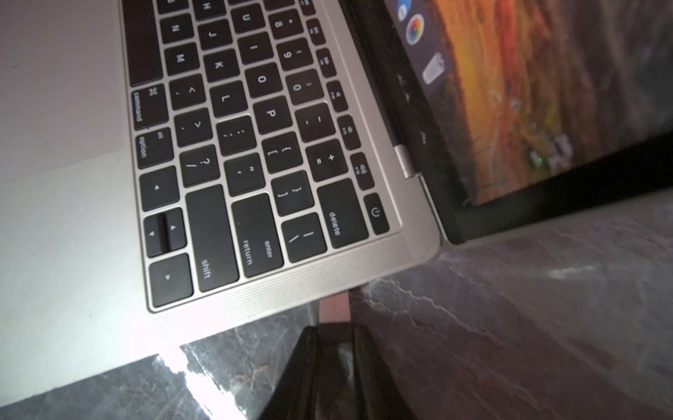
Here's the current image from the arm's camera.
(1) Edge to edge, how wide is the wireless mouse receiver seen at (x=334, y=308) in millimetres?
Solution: 12 mm
